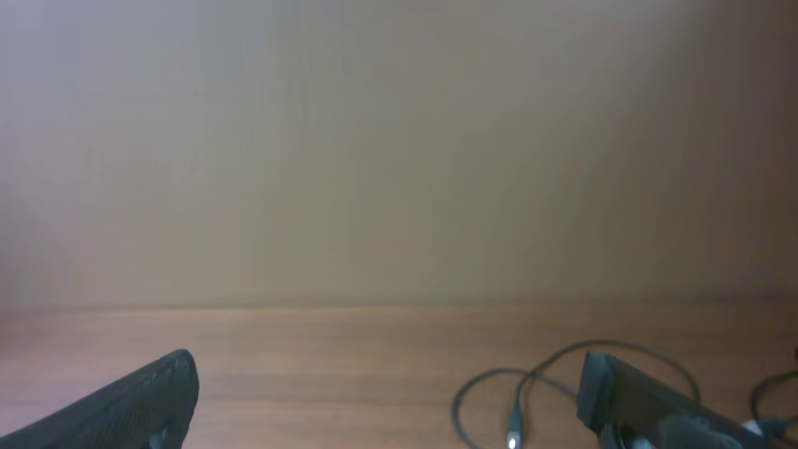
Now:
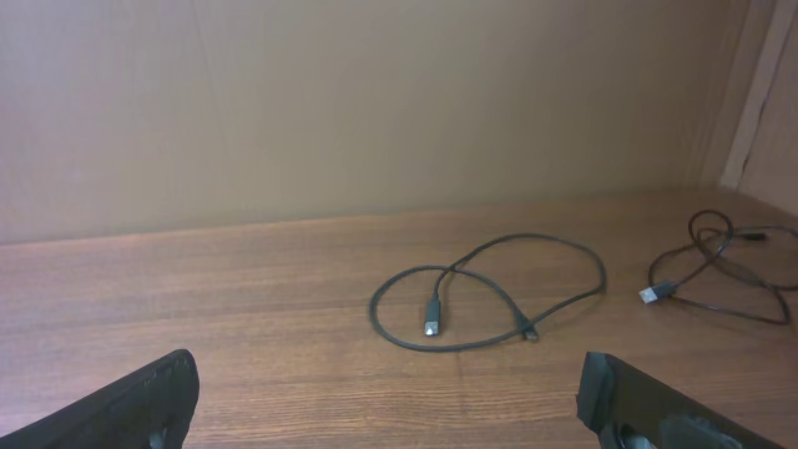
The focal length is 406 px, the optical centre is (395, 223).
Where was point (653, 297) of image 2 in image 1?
[758, 432]
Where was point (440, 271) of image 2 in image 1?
[521, 376]
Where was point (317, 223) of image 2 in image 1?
[397, 312]
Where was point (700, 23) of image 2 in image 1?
[791, 134]
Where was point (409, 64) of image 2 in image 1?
[490, 171]
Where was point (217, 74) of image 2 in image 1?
[320, 177]
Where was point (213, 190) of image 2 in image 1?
[306, 274]
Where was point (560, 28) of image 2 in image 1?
[638, 140]
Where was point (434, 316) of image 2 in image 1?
[516, 426]
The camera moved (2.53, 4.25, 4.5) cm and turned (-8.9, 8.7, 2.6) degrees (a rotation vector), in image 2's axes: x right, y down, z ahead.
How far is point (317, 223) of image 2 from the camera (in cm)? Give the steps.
Same point in image 1: (397, 312)
Lens distortion: small
With the camera's turn undone = (397, 312) rotated by (8.9, -8.7, -2.6) degrees = (338, 249)
Parallax in y = 249 - 223 = 26 px
Pixels from centre = 249 - 223 = 26 px
Depth = (focal length * move down - pixels from centre * move ahead) / parallax = (406 * 4.25 - 26 * 4.5) / 26 = (1725.5 - 117) / 26 = 1608.5 / 26 = 61.9 cm
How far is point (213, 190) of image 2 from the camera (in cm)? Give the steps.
Same point in image 1: (306, 274)
Lens distortion: small
With the camera's turn undone = (306, 274) rotated by (8.9, -8.7, -2.6) degrees = (241, 217)
Parallax in x = 241 - 213 = 28 px
Pixels from centre = 241 - 395 = -154 px
Depth = (focal length * move right - pixels from centre * move ahead) / parallax = (406 * 2.53 - (-154) * 4.5) / 28 = (1027.18 - (-693)) / 28 = 1720.18 / 28 = 61.4 cm
